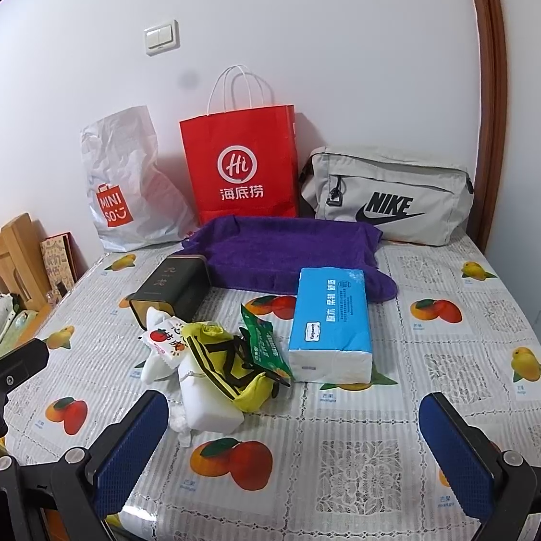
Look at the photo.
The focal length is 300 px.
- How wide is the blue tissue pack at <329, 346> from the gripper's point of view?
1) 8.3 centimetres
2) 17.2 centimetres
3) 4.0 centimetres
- 1)
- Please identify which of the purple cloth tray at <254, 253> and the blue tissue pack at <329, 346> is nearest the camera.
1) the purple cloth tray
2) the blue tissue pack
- 2)
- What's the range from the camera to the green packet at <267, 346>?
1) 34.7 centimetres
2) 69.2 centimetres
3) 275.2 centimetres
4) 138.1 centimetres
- 1)
